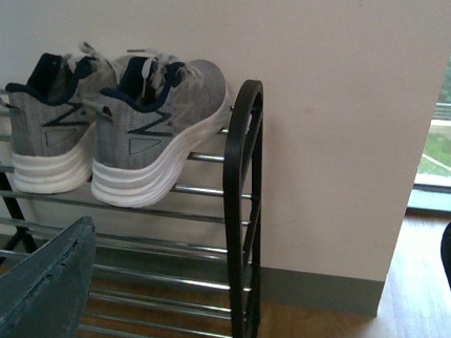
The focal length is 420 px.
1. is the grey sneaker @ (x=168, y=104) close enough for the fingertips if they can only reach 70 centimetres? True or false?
true
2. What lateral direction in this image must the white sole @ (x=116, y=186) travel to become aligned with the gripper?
right
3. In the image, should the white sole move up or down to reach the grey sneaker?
up
